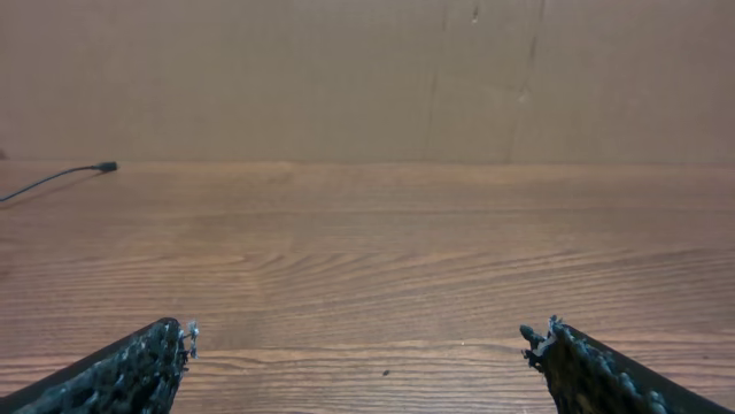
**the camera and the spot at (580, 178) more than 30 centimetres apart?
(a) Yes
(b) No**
a

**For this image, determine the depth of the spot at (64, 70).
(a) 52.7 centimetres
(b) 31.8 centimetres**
a

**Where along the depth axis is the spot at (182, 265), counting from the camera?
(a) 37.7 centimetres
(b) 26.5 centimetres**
a

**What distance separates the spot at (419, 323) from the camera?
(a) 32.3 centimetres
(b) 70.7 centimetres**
a

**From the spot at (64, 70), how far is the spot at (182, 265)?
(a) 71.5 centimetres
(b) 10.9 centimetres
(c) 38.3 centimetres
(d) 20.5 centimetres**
c

